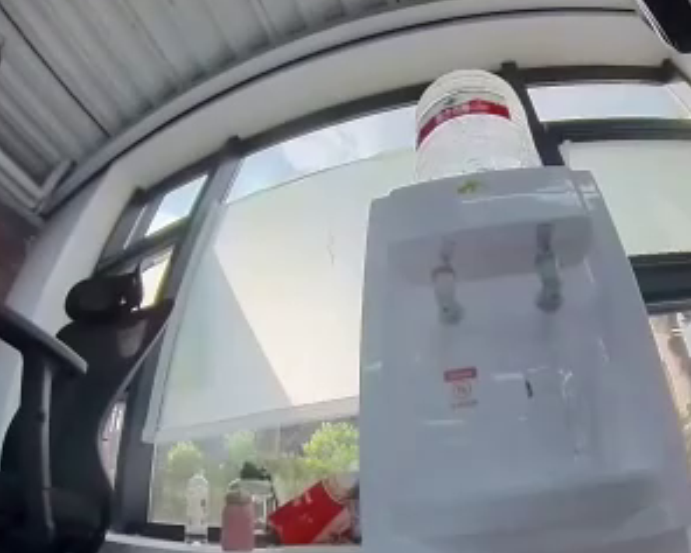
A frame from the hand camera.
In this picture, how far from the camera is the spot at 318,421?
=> 106.5cm.
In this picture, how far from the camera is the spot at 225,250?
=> 185.0cm.
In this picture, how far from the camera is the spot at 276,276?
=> 154.7cm.
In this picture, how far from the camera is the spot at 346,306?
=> 127.8cm.
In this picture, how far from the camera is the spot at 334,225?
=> 157.8cm.
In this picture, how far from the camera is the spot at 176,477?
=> 122.1cm.
